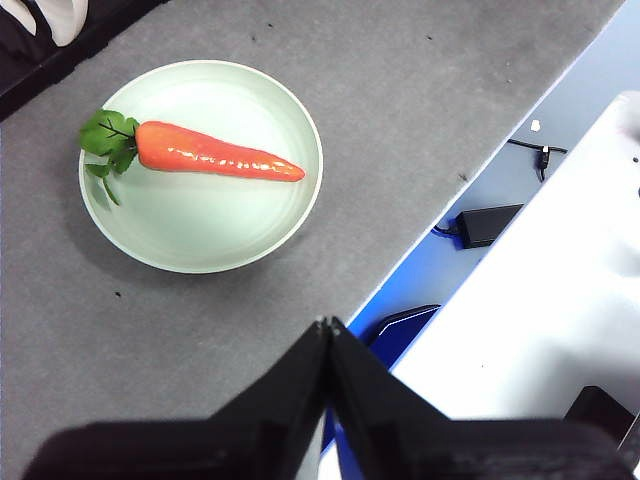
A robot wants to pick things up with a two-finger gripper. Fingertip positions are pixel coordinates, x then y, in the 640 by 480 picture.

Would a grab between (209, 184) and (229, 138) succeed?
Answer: Yes

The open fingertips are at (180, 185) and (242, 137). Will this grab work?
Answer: Yes

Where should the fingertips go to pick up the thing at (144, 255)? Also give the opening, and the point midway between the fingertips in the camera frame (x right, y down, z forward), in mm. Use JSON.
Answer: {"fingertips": [[204, 181], [214, 135]], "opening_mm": 46, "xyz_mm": [-104, -73, 401]}

